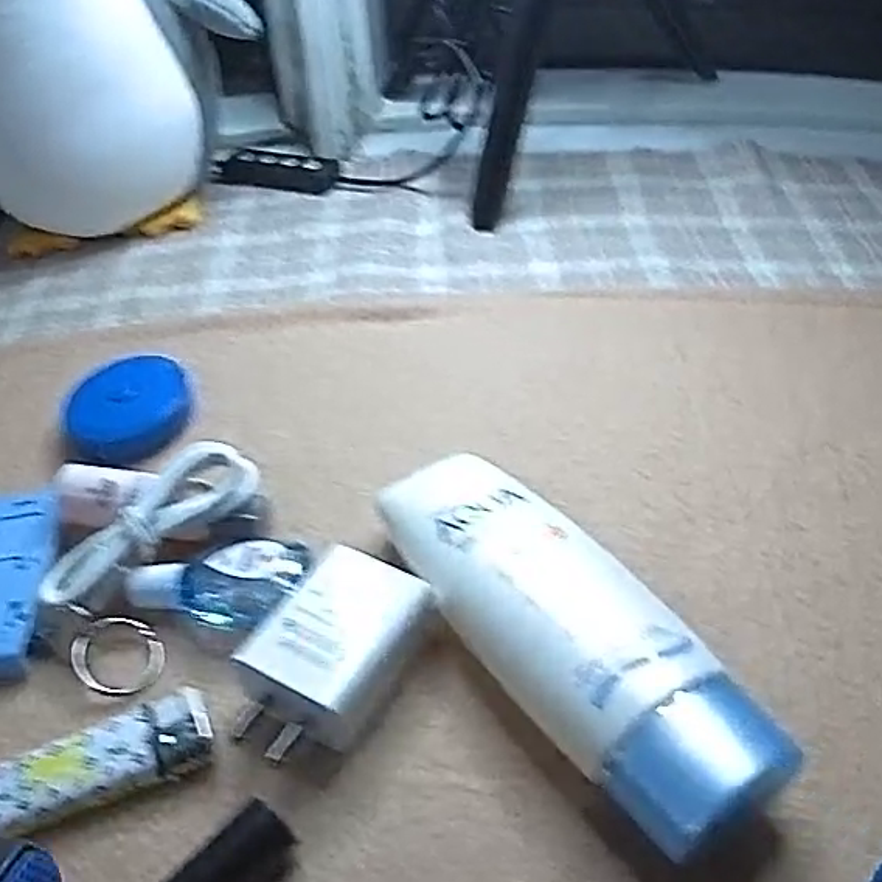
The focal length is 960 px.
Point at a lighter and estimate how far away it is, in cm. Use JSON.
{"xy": [70, 772], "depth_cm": 23.6}
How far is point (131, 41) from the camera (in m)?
0.366
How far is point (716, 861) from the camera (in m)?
0.224
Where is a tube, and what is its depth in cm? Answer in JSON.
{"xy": [583, 652], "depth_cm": 23.3}
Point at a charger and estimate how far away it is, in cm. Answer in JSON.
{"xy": [326, 652], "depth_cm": 24.2}
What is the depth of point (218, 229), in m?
0.437
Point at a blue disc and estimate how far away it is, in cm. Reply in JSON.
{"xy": [128, 404], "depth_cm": 33.0}
